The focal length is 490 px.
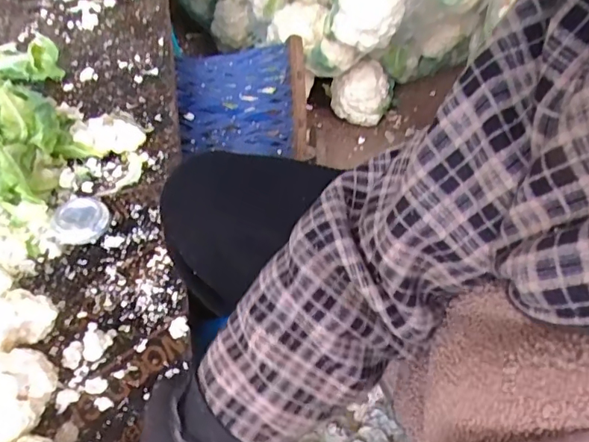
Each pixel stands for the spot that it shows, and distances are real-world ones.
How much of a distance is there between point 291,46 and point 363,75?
9.58 inches

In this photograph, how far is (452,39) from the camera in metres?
1.146

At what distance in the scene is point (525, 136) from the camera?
0.217 metres

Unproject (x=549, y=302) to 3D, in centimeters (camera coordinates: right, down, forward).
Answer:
(10.3, 3.3, 18.8)

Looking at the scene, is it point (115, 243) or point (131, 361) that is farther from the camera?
point (115, 243)

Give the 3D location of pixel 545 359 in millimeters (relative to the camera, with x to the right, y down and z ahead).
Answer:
(108, 60, 199)

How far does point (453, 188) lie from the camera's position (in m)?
0.246

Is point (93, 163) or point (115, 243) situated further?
point (93, 163)

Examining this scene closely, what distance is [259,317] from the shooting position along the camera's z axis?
0.346 metres

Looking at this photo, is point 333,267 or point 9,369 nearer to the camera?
point 333,267

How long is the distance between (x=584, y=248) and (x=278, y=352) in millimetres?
218

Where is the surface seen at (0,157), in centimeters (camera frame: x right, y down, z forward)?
(-34.1, -7.3, 63.2)

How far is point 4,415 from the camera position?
0.488 metres

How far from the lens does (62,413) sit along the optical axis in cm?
52.0

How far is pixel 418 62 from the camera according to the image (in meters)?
1.255

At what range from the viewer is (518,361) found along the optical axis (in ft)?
0.695

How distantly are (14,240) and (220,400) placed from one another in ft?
1.370

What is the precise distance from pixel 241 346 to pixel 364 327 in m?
0.092

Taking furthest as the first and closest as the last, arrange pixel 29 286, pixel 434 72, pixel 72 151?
1. pixel 434 72
2. pixel 72 151
3. pixel 29 286

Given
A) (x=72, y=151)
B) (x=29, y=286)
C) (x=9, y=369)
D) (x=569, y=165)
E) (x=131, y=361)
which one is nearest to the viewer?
(x=569, y=165)

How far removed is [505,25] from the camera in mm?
227

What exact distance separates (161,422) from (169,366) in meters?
0.183

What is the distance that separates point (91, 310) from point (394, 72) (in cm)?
94.7
